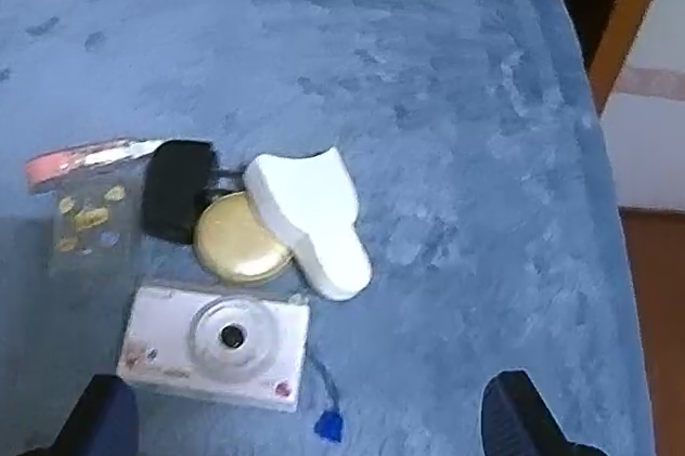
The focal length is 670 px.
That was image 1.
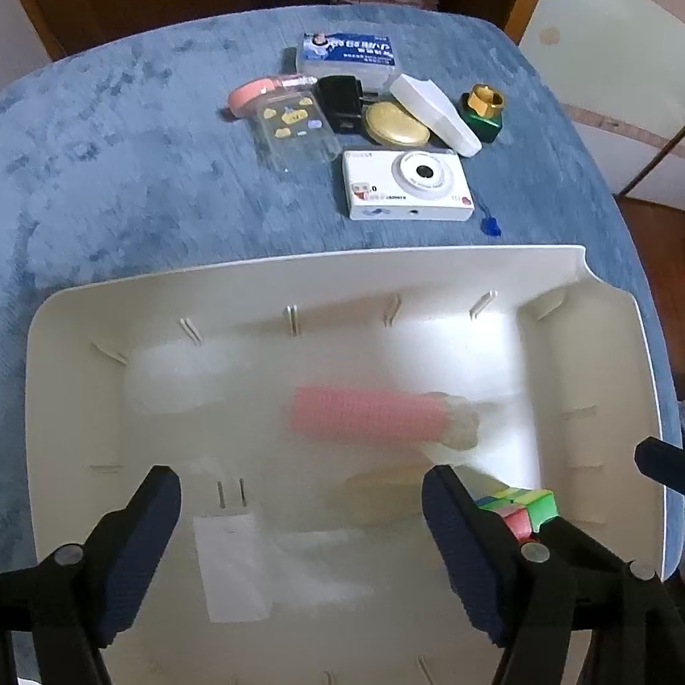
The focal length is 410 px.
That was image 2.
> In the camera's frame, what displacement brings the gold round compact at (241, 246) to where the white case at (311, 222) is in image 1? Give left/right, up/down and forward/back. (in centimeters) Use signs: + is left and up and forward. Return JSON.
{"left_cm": -3.6, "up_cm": 1.2, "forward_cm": -0.8}
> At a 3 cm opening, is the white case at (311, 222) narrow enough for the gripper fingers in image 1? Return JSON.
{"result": false}
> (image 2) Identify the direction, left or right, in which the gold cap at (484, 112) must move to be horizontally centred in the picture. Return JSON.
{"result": "left"}
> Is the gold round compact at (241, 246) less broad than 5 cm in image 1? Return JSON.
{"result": true}
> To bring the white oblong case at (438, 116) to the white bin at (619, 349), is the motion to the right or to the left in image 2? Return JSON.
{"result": "right"}
